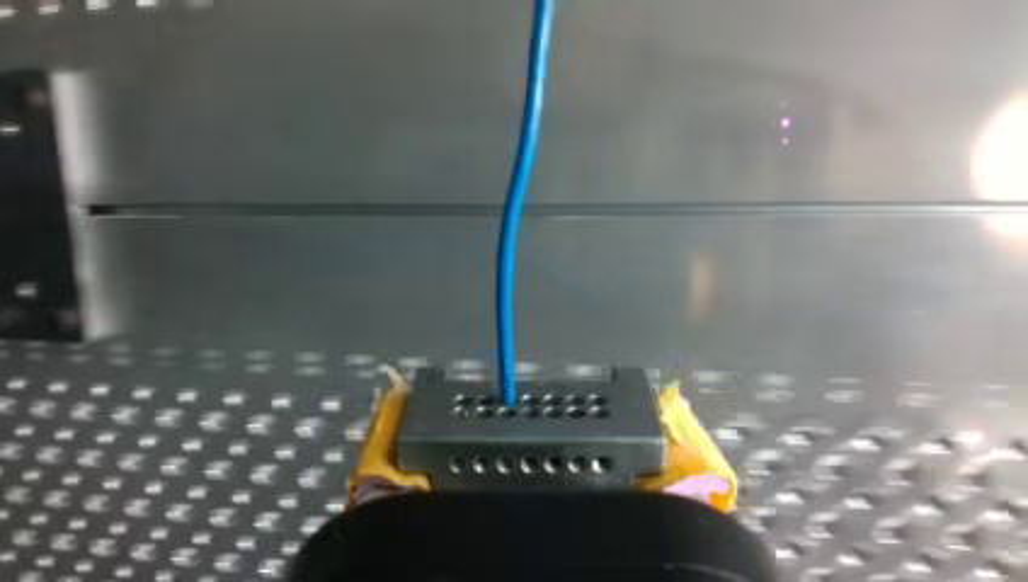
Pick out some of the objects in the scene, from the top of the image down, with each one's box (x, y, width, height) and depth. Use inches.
1. black plastic panel: [0, 70, 82, 270], 10.9 in
2. black plastic panel: [398, 369, 269, 123], 4.3 in

